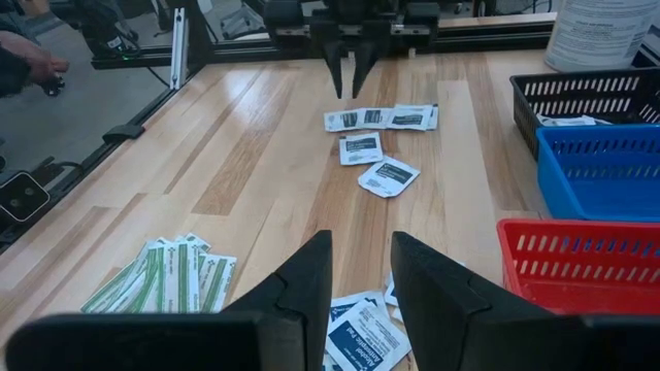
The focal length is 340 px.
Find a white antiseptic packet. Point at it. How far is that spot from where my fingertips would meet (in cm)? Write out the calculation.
Where the fingertips would meet: at (362, 242), depth ≈ 10.9 cm
White antiseptic packet: at (361, 149), depth ≈ 40.3 cm
Forward = object depth − fingertip depth = 40.3 − 10.9 = 29.4 cm
Right of the fingertips ≈ 2.7 cm
Down from the fingertips ≈ -6.1 cm
Distance = √(forward² + right² + down²) = √(29.4² + 2.7² + (-6.1)²) = 30.1 cm
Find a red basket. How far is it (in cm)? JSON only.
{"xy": [581, 264], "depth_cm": 23.4}
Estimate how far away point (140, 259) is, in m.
0.308
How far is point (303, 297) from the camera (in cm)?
6.4
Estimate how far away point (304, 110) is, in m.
0.494
